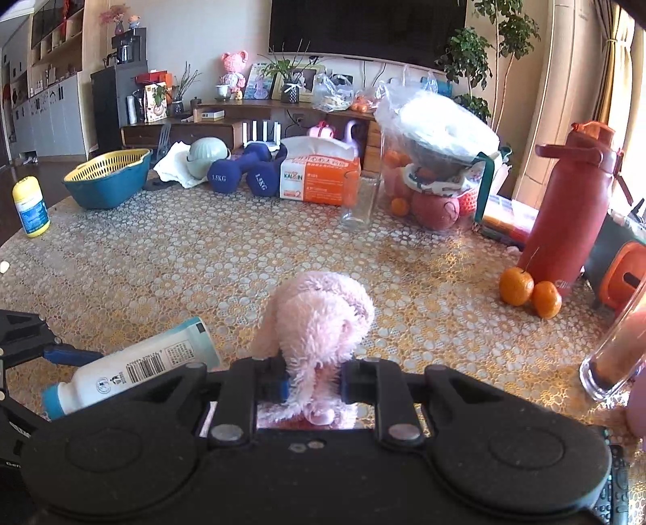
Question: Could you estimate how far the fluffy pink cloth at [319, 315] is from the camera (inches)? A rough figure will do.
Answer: Approx. 4 in

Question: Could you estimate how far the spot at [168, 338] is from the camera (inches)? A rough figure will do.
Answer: Approx. 8 in

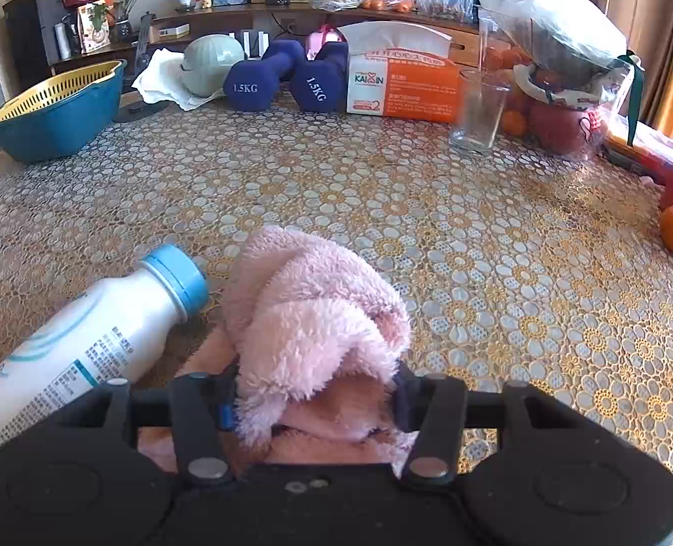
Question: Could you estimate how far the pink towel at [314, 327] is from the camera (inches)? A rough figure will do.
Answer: Approx. 4 in

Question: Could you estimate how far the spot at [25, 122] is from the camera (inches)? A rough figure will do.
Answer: Approx. 10 in

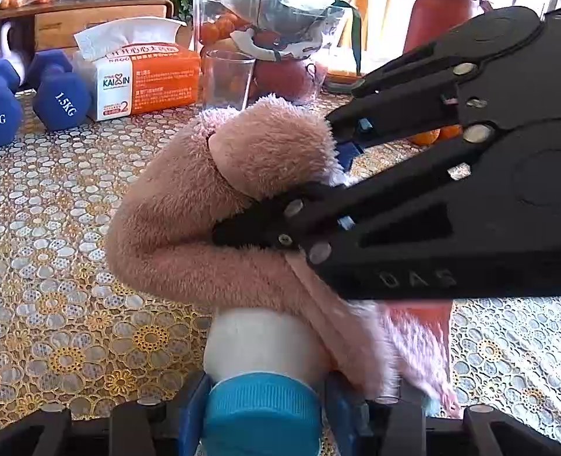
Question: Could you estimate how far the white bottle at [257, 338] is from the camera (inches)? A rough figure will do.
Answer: Approx. 5 in

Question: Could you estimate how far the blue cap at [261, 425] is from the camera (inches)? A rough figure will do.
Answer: Approx. 4 in

